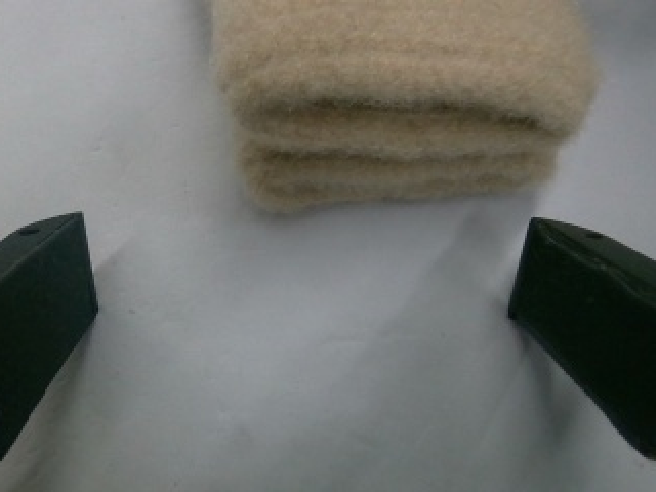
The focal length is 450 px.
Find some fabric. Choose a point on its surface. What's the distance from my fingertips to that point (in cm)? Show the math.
Where the fingertips would meet: at (314, 254), depth ≈ 11.2 cm
Fabric: at (402, 97), depth ≈ 7.1 cm
Forward = object depth − fingertip depth = 7.1 − 11.2 = -4.1 cm
Right of the fingertips ≈ 1.1 cm
Down from the fingertips ≈ -2.6 cm
Straight-line distance = √(forward² + right² + down²) = √((-4.1)² + 1.1² + (-2.6)²) = 5.0 cm
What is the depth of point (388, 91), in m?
0.070
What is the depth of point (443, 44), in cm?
7.2
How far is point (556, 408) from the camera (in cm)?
9.0
